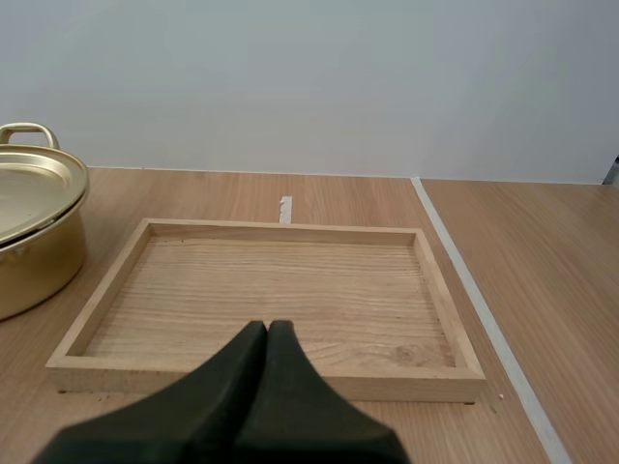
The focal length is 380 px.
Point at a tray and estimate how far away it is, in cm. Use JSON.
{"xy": [272, 279], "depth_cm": 30.7}
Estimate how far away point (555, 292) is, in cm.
32.3
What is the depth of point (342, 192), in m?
0.449
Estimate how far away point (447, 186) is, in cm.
47.5
